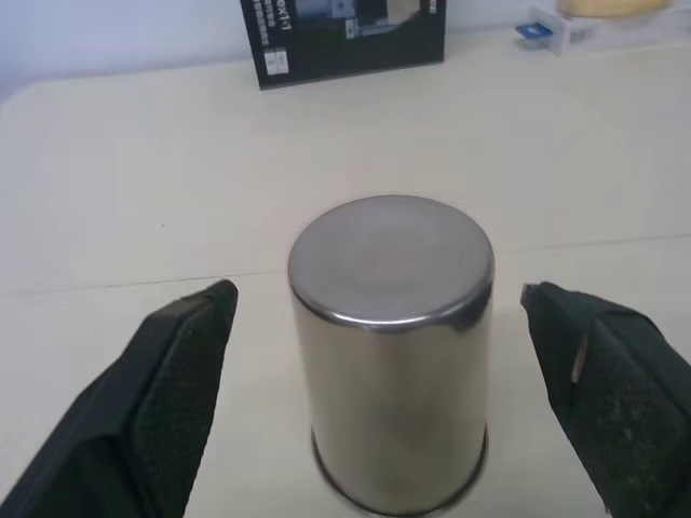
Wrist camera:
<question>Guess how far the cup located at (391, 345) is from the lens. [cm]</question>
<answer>8.2 centimetres</answer>
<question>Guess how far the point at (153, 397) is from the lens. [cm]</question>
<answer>6.1 centimetres</answer>
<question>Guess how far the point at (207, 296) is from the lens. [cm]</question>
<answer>8.9 centimetres</answer>
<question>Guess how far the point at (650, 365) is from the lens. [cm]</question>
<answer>6.1 centimetres</answer>
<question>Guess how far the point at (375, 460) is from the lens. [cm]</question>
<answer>10.3 centimetres</answer>
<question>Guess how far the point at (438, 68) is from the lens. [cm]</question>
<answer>42.0 centimetres</answer>
